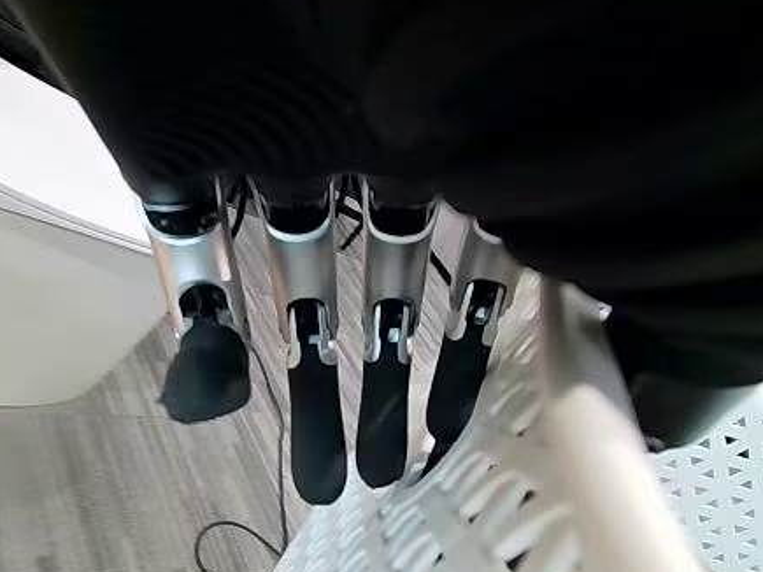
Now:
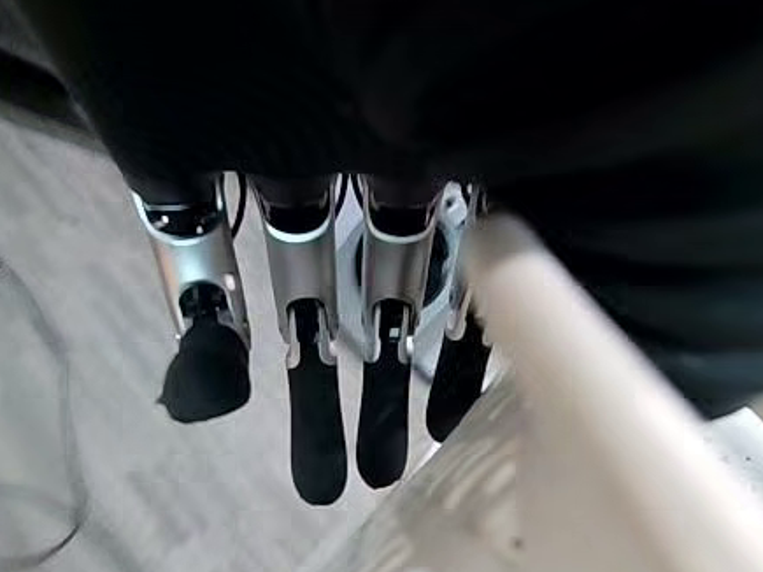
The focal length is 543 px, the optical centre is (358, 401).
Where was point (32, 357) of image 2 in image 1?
[259, 414]
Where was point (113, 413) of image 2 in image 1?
hidden
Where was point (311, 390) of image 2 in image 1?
on the gripper
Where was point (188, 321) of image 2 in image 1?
on the gripper
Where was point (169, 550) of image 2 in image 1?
out of view
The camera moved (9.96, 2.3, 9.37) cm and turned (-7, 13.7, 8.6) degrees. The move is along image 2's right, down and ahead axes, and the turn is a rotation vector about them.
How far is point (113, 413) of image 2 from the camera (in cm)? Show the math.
Same point in image 1: hidden, so can't triangulate
Depth ≈ 99.4 cm
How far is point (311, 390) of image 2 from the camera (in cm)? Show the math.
Same point in image 1: it moves with the camera, so can't triangulate
Depth ≈ 13.6 cm
